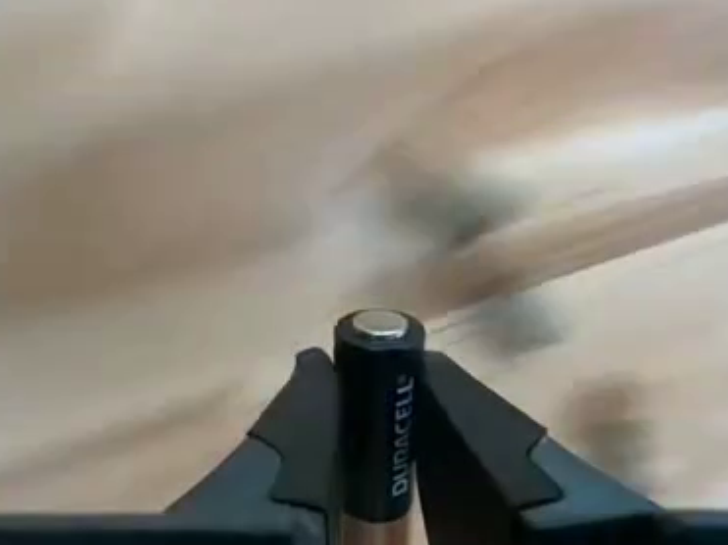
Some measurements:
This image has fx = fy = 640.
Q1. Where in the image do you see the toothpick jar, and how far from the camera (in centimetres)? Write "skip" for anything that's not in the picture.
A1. skip

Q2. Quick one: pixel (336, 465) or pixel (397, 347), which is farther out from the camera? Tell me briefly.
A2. My answer is pixel (397, 347).

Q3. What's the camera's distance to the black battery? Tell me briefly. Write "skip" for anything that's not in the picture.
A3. The camera is 9.5 centimeters from the black battery.

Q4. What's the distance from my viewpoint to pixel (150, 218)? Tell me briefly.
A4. The camera is 16.4 centimeters from pixel (150, 218).

